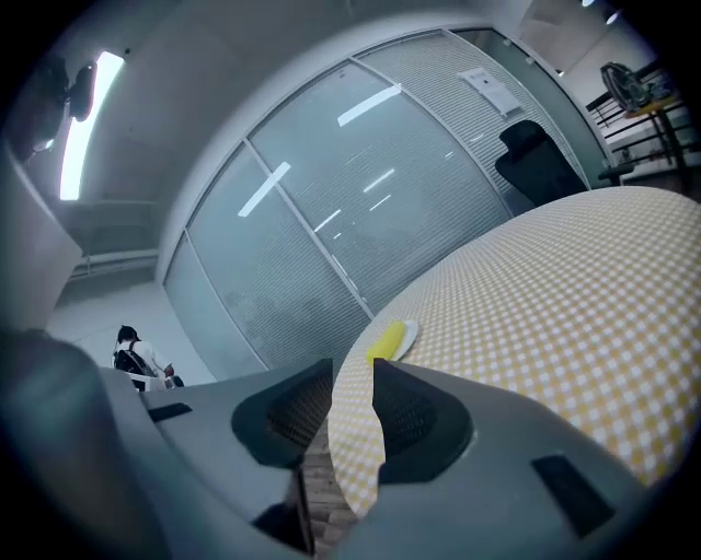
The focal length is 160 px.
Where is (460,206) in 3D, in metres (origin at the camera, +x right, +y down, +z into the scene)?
(0.594, -0.397, 0.764)

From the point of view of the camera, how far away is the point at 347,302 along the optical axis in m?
1.00

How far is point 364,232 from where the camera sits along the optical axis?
0.90 m

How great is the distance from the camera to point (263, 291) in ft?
3.65

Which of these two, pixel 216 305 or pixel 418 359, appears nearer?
pixel 418 359

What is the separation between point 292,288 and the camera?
1.06 meters

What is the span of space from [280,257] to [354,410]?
0.98m

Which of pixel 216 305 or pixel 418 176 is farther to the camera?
pixel 216 305

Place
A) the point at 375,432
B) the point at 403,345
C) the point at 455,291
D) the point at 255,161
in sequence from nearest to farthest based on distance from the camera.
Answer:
the point at 375,432, the point at 403,345, the point at 455,291, the point at 255,161

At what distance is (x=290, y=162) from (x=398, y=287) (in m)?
1.03

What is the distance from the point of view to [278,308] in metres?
1.11

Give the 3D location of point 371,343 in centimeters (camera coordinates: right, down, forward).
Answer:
(6.3, 20.0, 48.6)

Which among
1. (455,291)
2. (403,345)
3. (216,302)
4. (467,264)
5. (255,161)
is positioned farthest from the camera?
(216,302)

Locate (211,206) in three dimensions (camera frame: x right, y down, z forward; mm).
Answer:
(-1167, -611, 1078)

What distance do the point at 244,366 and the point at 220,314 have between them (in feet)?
1.84

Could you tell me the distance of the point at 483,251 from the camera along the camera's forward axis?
49.6 centimetres

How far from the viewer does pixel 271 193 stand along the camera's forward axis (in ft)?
3.16

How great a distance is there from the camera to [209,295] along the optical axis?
49.39 inches

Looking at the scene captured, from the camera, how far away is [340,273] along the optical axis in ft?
3.20

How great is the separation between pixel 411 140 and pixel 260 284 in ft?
4.40

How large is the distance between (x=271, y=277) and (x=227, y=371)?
1.37 m

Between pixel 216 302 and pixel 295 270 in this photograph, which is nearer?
pixel 295 270

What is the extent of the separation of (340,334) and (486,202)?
46.87 inches
